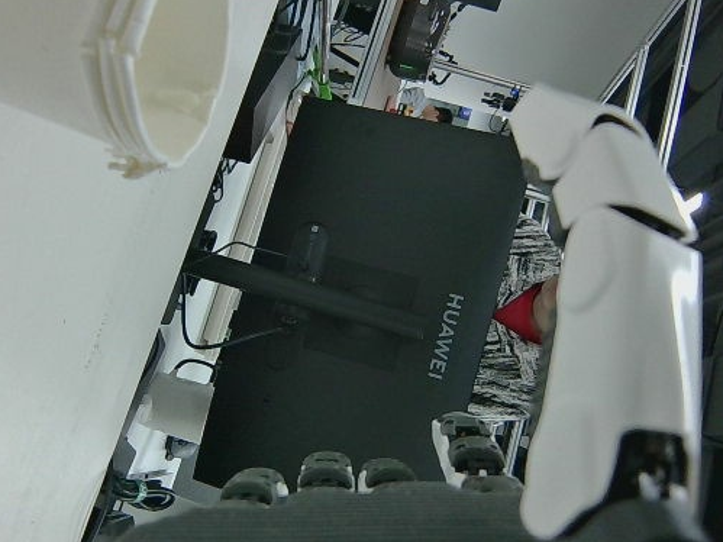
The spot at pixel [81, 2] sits 0.182 m from the camera.
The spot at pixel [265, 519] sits 0.093 m from the camera.
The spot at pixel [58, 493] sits 0.506 m from the camera.
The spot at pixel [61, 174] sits 0.388 m from the camera.
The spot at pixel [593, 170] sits 0.110 m from the camera.
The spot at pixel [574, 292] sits 0.096 m from the camera.
